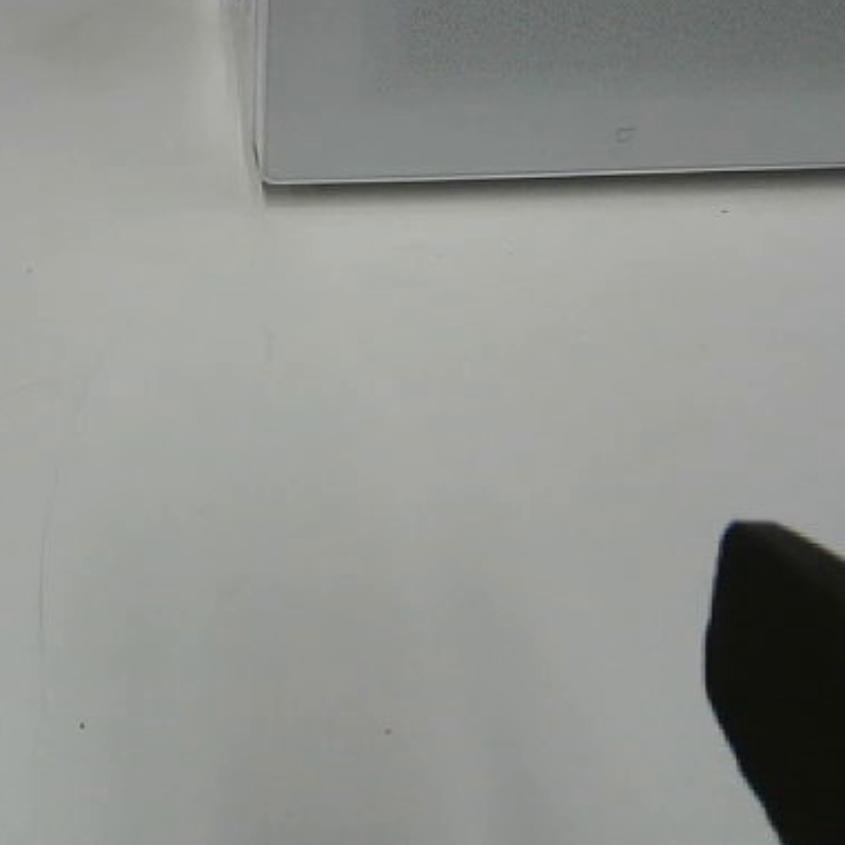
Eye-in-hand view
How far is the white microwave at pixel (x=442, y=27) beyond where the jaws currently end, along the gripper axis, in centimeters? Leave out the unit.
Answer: 40.2
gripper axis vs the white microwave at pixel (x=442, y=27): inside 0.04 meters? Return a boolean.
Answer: False
